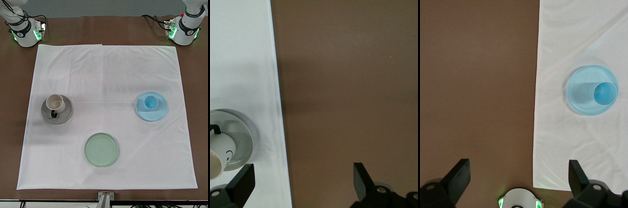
Along the camera's viewing axis, the cup seen at (605, 93) is 21.8 inches out.
Along the camera's viewing axis, the surface at (558, 105) is 24.8 inches out.
Relative to the camera, the surface at (515, 33) sits at a depth of 23.1 inches.
Between the surface at (529, 60) and the surface at (488, 179), the one more in the foreground is the surface at (529, 60).
From where the picture was taken, the surface at (506, 169) is about 27.8 inches away.
The surface at (471, 84) lies at roughly 25.1 inches from the camera.
The camera sees the surface at (498, 124) at a depth of 26.1 inches.
